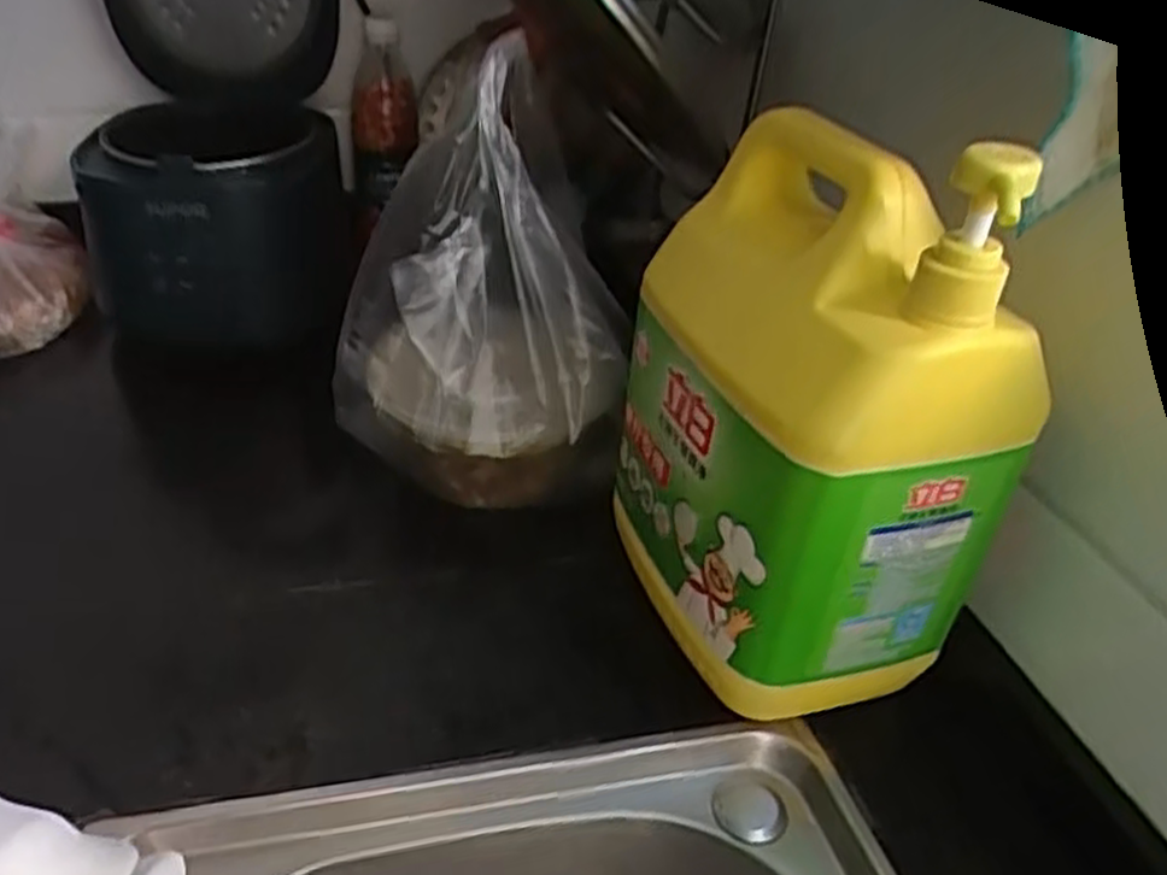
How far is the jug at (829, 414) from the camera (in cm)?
49.4
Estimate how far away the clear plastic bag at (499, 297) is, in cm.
60.1
